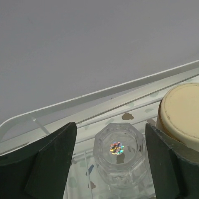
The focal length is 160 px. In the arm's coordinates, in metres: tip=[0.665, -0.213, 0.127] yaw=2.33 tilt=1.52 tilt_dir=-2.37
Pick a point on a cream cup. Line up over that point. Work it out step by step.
Cream cup: at (198, 116)
Where the gripper would land: (111, 130)
Gap right in the picture ≈ 0.076 m
Gap up in the picture ≈ 0.001 m
Picture right, in the arm's axes = (cos(yaw), sin(yaw)) = (cos(2.33), sin(2.33)) = (-0.688, 0.725)
Picture up, in the arm's axes = (-sin(yaw), cos(yaw)) = (-0.725, -0.688)
Move = gap right × picture right + gap up × picture up = 0.076 × (-0.688, 0.725) + 0.001 × (-0.725, -0.688) = (-0.053, 0.054) m
Goal = tip + move = (0.665, -0.213) + (-0.053, 0.054) = (0.612, -0.159) m
Distance to move = √((-0.053)² + 0.054²) = 0.076 m
Already lined up (within 0.02 m)? 0.076 ≥ 0.02, so no
